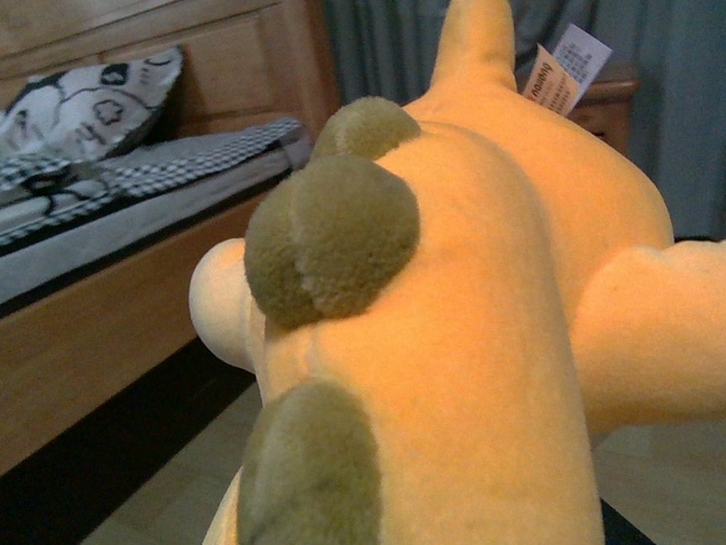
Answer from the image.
Q1. Would you say pixel (x=180, y=185) lies more than 200 cm from where the camera is? Return a boolean.
A1. false

Q2. Would you say pixel (x=724, y=304) lies more than 4 cm from where the camera is? Return a boolean.
A2. true

Q3. Would you say pixel (x=600, y=243) lies more than 20 cm from where the camera is? Return a boolean.
A3. false

